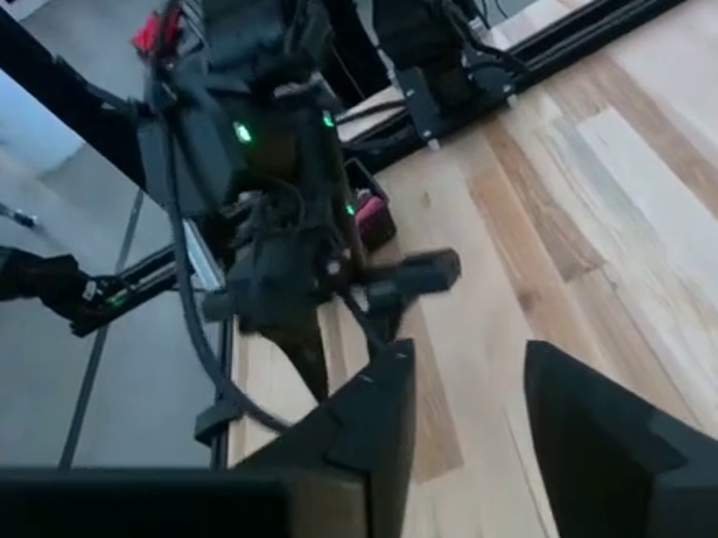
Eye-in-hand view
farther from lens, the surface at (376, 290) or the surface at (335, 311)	surface at (335, 311)
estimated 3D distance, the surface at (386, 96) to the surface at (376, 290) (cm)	52
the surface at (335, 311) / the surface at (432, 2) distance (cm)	34
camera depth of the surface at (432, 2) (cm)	55
